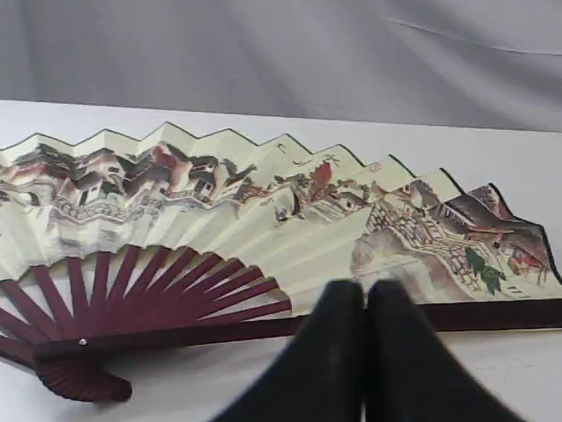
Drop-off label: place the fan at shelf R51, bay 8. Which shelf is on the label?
Shelf R51
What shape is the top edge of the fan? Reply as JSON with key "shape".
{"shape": "zigzag"}
State how much farther from the camera the spot at pixel (80, 55) is than the fan at (194, 234). Tell me briefly.
Estimated 3.0 feet.
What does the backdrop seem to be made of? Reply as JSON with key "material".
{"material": "fabric"}
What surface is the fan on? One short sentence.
The fan is on a plain white surface.
Distance of the spot at pixel (171, 36) from the lens? Tell me briefly.
Roughly 4.5 feet from the viewpoint.
What's the camera's distance to the spot at pixel (353, 63)? Tell me briefly.
Roughly 4.4 feet from the viewpoint.
